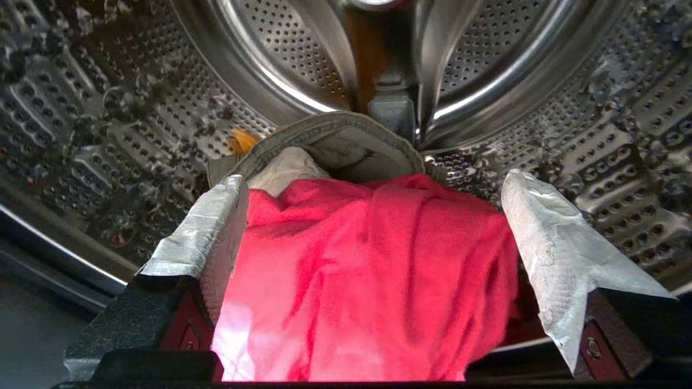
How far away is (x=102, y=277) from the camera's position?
241mm

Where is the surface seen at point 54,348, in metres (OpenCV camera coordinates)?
(-0.176, 0.094, 0.209)

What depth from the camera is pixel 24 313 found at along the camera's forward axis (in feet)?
0.676

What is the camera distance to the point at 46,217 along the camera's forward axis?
0.228 m

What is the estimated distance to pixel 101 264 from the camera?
0.244 m

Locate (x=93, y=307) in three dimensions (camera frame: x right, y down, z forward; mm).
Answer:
(-170, 76, 232)

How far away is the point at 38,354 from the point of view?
8.00 inches

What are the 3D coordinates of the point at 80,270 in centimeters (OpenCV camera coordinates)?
(-18.0, 5.2, 23.5)

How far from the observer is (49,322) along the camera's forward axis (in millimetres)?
213

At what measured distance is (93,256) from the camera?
0.795 feet

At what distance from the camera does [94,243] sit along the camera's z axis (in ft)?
0.816

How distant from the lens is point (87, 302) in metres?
0.231

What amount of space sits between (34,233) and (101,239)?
4.1 centimetres
